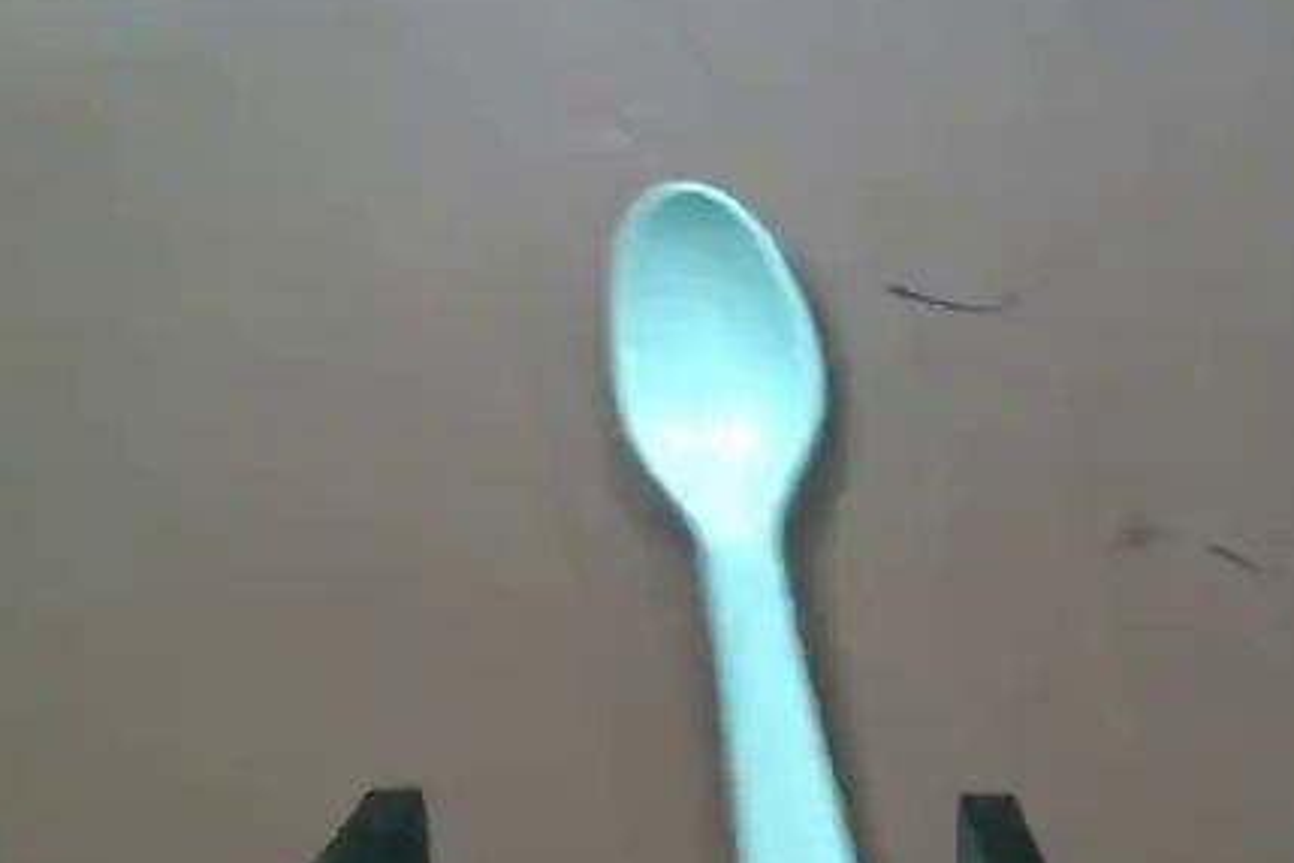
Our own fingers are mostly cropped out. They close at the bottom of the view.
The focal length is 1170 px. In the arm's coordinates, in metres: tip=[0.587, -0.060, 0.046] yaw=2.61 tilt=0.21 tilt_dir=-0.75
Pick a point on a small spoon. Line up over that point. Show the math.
Small spoon: at (731, 472)
Going straight down, the gripper lands at: (753, 742)
Offset right in the picture ≈ -0.003 m
Offset up in the picture ≈ 0.043 m
Picture right, in the arm's axes = (cos(yaw), sin(yaw)) = (cos(2.61), sin(2.61)) = (-0.862, 0.507)
Picture up, in the arm's axes = (-sin(yaw), cos(yaw)) = (-0.507, -0.862)
Move = offset right × picture right + offset up × picture up = -0.003 × (-0.862, 0.507) + 0.043 × (-0.507, -0.862) = (-0.019, -0.039) m
Target = tip + move = (0.587, -0.060) + (-0.019, -0.039) = (0.568, -0.099) m
Length of the move = √((-0.019)² + (-0.039)²) = 0.043 m
Already lined up (within 0.02 m)? 0.043 ≥ 0.02, so no
